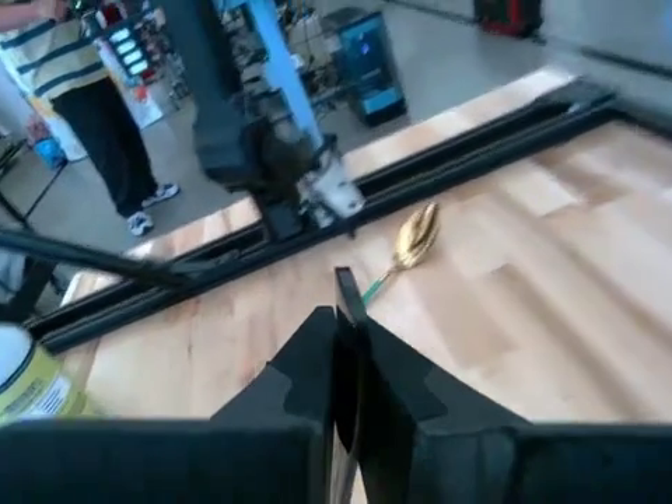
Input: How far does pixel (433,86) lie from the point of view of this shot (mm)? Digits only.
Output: 2552
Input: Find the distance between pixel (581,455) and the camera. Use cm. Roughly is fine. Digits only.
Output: 4
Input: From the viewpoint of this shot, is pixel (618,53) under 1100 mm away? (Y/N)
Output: N
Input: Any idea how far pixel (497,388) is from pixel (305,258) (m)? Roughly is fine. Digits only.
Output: 0.25
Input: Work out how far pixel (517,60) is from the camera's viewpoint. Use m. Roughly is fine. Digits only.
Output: 2.43
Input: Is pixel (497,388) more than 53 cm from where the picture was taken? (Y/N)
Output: N
